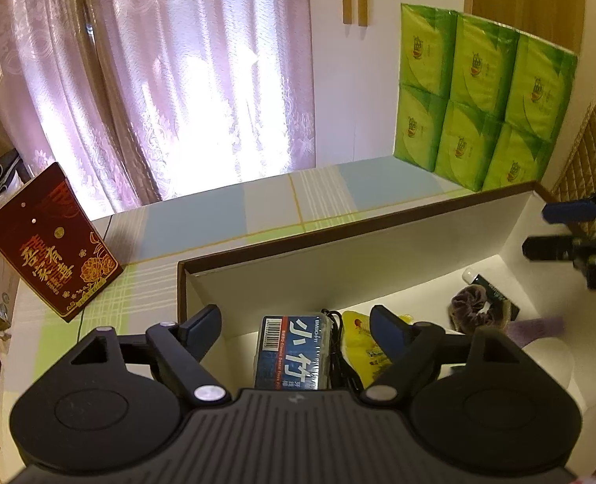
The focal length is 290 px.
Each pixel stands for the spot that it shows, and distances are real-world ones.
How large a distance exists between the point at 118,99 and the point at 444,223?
116.4cm

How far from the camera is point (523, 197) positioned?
0.23 meters

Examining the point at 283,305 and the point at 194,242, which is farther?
the point at 194,242

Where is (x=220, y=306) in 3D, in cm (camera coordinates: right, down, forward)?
(-6.0, 5.1, 22.1)

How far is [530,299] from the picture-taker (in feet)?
0.85

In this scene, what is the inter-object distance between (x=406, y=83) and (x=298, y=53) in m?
0.83

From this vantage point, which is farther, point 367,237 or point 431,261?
point 431,261

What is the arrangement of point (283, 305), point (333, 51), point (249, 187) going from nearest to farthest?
point (283, 305)
point (249, 187)
point (333, 51)

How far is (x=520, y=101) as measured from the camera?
259 mm

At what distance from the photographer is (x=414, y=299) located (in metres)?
0.28

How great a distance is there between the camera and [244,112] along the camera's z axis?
114.3 centimetres

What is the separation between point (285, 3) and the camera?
2.724 feet

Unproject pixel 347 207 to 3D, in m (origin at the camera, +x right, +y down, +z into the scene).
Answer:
(0.065, -0.046, 0.383)

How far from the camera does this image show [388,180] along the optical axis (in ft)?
1.38

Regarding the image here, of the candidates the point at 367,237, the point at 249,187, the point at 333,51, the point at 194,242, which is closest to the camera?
the point at 367,237

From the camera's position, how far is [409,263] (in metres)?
0.25

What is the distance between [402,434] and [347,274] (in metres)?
0.19

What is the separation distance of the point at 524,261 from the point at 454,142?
20.3 centimetres

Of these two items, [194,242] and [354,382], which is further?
[194,242]

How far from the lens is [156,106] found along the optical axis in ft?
3.26

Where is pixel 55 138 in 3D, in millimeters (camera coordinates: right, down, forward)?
(-1025, -435, 859)

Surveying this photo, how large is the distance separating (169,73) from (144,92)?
0.12 meters

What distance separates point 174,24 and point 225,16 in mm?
197
